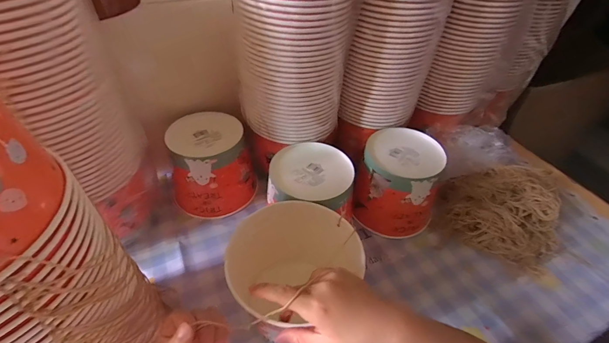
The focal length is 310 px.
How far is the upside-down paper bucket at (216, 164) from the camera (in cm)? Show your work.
Edges: (210, 111), (210, 218)
True span ≈ 19.7 cm
Apparent span = 218 - 111 = 107 px
Distance = focal length × true span / apparent span = 310 × 19.7 / 107 = 57.1 cm
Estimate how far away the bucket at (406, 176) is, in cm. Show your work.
Edges: (413, 129), (382, 236)
True span ≈ 19.5 cm
Apparent span = √((413 - 382)² + (236 - 129)²) = 111 px
Distance = focal length × true span / apparent span = 310 × 19.5 / 111 = 54.5 cm
